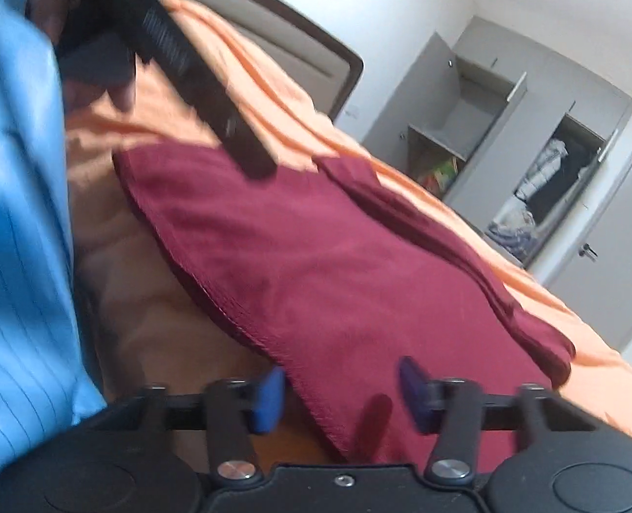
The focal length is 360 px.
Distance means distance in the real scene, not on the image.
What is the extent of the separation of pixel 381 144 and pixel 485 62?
49.67 inches

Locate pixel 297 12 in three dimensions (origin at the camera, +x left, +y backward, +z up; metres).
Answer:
(0.135, -1.750, 1.384)

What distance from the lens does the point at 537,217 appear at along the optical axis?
8.431ft

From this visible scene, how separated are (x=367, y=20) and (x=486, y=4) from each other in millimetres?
1407

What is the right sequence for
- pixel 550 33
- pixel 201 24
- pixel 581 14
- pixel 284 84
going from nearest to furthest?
1. pixel 201 24
2. pixel 284 84
3. pixel 581 14
4. pixel 550 33

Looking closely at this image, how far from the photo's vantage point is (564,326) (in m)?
0.607

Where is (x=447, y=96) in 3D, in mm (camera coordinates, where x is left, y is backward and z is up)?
(-1265, -3235, 1605)

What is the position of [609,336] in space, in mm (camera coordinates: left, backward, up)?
(-2246, -2109, -591)

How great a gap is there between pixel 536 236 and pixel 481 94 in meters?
1.625

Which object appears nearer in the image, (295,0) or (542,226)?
(295,0)

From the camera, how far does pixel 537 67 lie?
7.922 feet

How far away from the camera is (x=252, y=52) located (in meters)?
0.898

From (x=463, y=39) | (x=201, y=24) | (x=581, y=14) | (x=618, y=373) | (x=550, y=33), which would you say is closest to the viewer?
(x=618, y=373)

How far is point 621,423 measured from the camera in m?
0.311

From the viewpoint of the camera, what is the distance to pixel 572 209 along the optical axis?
2.339 meters

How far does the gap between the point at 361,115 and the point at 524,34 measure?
1.732 meters

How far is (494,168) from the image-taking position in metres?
2.715

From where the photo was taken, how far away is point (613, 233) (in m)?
2.127

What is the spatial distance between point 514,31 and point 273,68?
2835mm

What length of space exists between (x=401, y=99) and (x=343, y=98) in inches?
35.01

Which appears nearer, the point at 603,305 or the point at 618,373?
the point at 618,373

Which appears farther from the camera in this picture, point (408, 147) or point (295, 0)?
point (408, 147)

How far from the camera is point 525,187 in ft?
8.699
